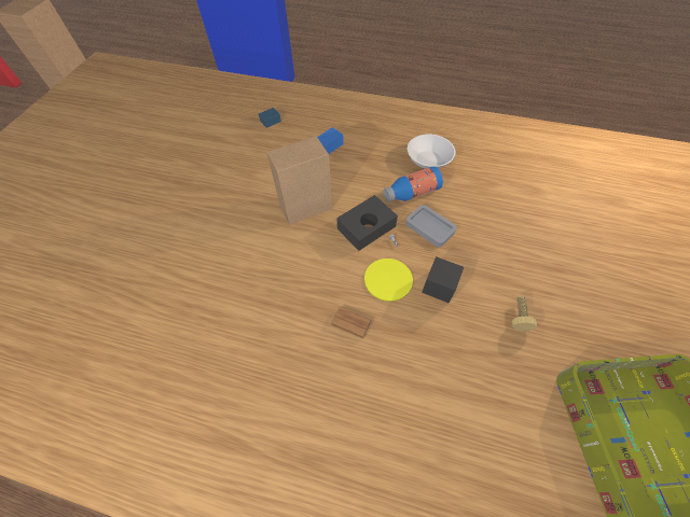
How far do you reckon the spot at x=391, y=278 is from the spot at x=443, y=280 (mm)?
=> 104 mm
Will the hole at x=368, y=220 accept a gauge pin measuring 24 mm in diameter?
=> Yes
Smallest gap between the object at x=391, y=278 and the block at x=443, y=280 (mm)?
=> 21 mm
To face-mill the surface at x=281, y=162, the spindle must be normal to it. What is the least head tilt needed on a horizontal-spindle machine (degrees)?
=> 90 deg
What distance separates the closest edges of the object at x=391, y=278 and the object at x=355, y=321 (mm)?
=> 50 mm
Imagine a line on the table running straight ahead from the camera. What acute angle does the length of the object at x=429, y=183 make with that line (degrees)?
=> 67 deg
